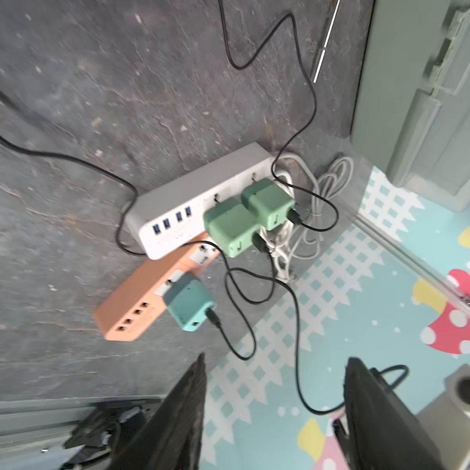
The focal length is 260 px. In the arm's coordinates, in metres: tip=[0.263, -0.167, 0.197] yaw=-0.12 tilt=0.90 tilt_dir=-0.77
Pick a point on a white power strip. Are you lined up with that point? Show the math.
White power strip: pixel (165, 216)
Where the gripper would land, going straight down: (71, 137)
Error right in the picture: about 0.024 m
Error up in the picture: about -0.073 m
Picture right, in the arm's axes = (cos(yaw), sin(yaw)) = (cos(-0.12), sin(-0.12)) = (0.993, -0.120)
Picture up, in the arm's axes = (-sin(yaw), cos(yaw)) = (0.120, 0.993)
Move = error right * picture right + error up * picture up = 0.024 * (0.993, -0.120) + (-0.073) * (0.120, 0.993) = (0.015, -0.075) m
Goal = tip + move = (0.263, -0.167) + (0.015, -0.075) = (0.278, -0.242) m
Distance to move = sqrt(0.015^2 + (-0.075)^2) = 0.076 m
Lined up (within 0.02 m)? 0.076 >= 0.02, so no
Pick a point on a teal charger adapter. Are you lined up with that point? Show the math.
Teal charger adapter: pixel (188, 299)
Where the gripper would land, going straight down: (71, 137)
Error right in the picture: about 0.001 m
Error up in the picture: about -0.165 m
Picture right, in the arm's axes = (cos(yaw), sin(yaw)) = (cos(-0.12), sin(-0.12)) = (0.993, -0.120)
Picture up, in the arm's axes = (-sin(yaw), cos(yaw)) = (0.120, 0.993)
Move = error right * picture right + error up * picture up = 0.001 * (0.993, -0.120) + (-0.165) * (0.120, 0.993) = (-0.019, -0.164) m
Goal = tip + move = (0.263, -0.167) + (-0.019, -0.164) = (0.244, -0.331) m
Distance to move = sqrt((-0.019)^2 + (-0.164)^2) = 0.165 m
Lined up (within 0.02 m)? 0.165 >= 0.02, so no
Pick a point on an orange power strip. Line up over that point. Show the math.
Orange power strip: pixel (126, 314)
Where the gripper would land, going straight down: (71, 137)
Error right in the picture: about -0.053 m, after correcting for the viewing angle (in raw pixels, the point is right of the landing spot)
Error up in the picture: about -0.159 m
Picture right, in the arm's axes = (cos(yaw), sin(yaw)) = (cos(-0.12), sin(-0.12)) = (0.993, -0.120)
Picture up, in the arm's axes = (-sin(yaw), cos(yaw)) = (0.120, 0.993)
Move = error right * picture right + error up * picture up = -0.053 * (0.993, -0.120) + (-0.159) * (0.120, 0.993) = (-0.072, -0.152) m
Goal = tip + move = (0.263, -0.167) + (-0.072, -0.152) = (0.191, -0.319) m
Distance to move = sqrt((-0.072)^2 + (-0.152)^2) = 0.168 m
Lined up before the move (within 0.02 m)? 0.168 >= 0.02, so no
